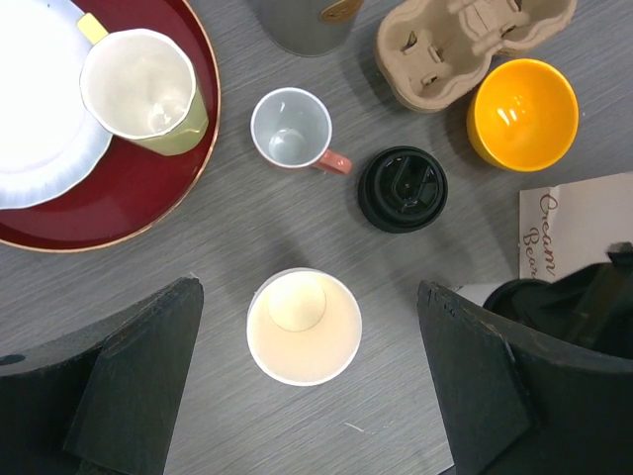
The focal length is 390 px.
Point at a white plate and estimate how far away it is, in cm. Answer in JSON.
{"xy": [35, 109], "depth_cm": 36.7}
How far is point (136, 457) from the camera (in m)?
0.10
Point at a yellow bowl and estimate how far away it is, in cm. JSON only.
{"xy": [524, 114], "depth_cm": 41.4}
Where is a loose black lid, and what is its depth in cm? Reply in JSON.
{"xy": [403, 188], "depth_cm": 39.2}
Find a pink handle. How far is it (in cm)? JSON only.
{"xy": [335, 162], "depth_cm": 35.5}
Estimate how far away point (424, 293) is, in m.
0.14
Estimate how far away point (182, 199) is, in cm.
37.9
